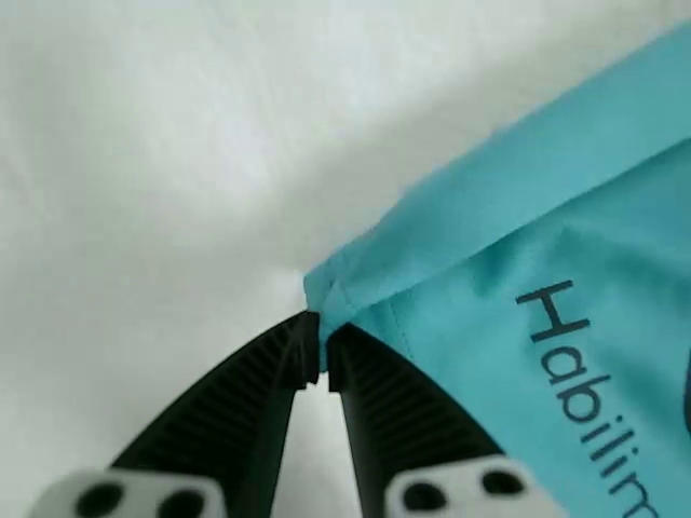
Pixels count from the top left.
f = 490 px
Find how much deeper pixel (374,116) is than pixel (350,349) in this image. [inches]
1.8 in
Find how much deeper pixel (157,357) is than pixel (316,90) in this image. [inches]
1.2 in
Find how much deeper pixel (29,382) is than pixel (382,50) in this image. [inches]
2.0 in
